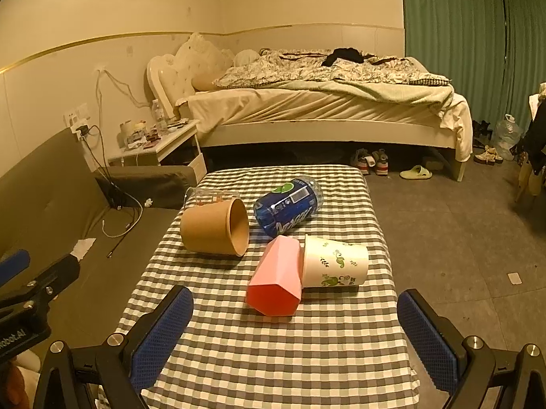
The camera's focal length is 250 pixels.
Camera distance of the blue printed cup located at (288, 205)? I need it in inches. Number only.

15.2

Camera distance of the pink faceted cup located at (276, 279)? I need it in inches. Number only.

10.4

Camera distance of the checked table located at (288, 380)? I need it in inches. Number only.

8.8

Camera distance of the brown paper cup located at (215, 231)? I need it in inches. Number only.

12.9

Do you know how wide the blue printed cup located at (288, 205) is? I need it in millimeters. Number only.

70

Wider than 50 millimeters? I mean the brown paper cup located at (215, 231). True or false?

True

